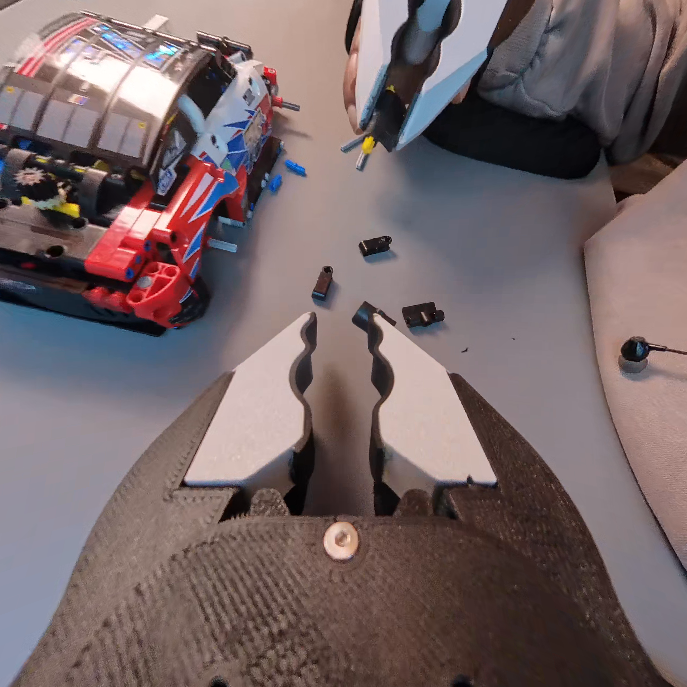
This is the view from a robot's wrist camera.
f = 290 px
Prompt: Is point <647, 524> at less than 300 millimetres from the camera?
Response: yep

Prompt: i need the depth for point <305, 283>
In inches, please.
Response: approximately 7.3 inches

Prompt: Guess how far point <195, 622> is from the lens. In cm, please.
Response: approximately 4.1 centimetres

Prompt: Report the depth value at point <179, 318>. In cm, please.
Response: approximately 14.7 centimetres

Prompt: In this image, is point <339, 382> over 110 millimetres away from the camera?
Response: yep

